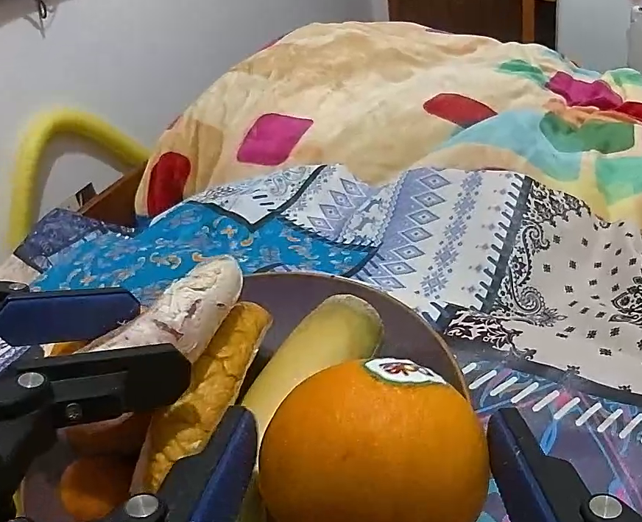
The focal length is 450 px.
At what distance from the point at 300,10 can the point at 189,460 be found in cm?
221.3

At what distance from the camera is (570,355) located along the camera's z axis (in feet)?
0.59

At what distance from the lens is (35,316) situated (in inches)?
5.33

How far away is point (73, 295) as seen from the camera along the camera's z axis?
0.14 metres

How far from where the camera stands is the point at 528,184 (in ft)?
1.08

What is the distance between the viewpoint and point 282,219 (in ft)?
1.44

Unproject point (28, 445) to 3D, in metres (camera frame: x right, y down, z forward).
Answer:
(-0.065, 0.037, 0.078)

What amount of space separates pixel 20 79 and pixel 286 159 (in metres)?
0.99

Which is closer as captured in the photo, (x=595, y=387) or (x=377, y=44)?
(x=595, y=387)

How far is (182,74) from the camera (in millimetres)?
1474

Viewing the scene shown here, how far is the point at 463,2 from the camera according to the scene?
2.16 m

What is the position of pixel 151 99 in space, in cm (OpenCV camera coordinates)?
(-57.2, -54.5, 138.6)

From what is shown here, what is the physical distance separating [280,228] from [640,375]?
333 millimetres

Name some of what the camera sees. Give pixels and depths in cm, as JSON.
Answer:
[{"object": "dimpled round orange", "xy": [375, 467], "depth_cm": 8.9}]

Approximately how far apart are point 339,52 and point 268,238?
40.9 cm

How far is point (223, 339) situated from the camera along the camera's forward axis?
0.16 metres

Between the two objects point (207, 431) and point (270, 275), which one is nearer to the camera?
point (207, 431)

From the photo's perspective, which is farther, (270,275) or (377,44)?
(377,44)
